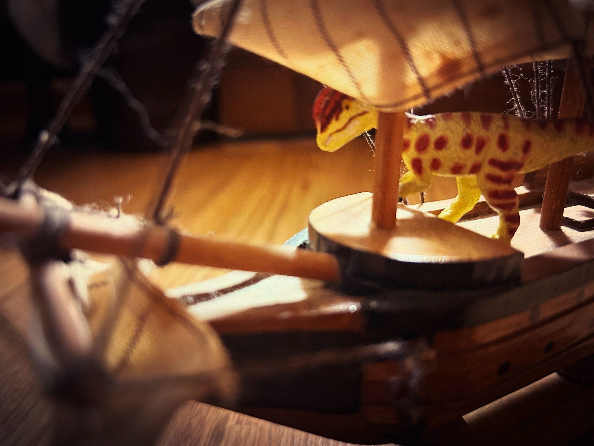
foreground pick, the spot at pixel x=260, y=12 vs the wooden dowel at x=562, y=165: The spot at pixel x=260, y=12
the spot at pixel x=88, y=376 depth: 4 inches
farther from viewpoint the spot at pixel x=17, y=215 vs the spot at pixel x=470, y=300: The spot at pixel x=470, y=300
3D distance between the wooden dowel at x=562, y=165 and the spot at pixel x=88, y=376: 6 inches
